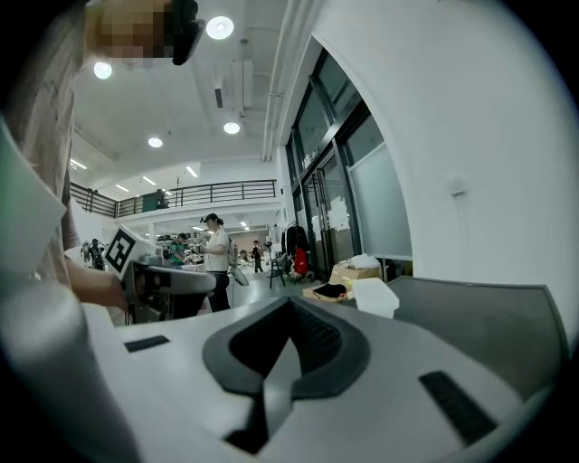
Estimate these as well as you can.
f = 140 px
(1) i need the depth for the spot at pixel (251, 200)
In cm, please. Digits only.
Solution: 492.5
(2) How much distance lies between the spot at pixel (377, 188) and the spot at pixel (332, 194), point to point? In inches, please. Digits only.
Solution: 39.1
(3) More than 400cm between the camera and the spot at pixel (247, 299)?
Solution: No.
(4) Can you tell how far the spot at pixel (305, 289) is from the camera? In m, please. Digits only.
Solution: 1.534
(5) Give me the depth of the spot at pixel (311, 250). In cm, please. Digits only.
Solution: 331.3
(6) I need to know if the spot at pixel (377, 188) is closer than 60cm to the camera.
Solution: No.
